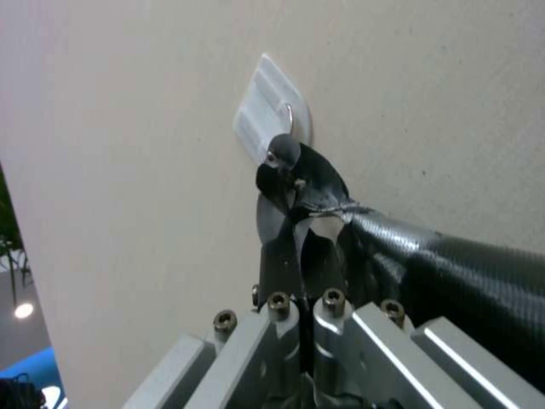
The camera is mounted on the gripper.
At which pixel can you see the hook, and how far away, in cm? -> 272,114, 15.1 cm
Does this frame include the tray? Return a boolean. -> false
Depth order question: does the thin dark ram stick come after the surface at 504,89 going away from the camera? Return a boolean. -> not in the image
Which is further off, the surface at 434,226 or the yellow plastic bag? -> yellow plastic bag not visible
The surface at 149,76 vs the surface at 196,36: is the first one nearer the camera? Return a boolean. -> false
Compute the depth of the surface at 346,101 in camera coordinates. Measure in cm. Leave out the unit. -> 12.5
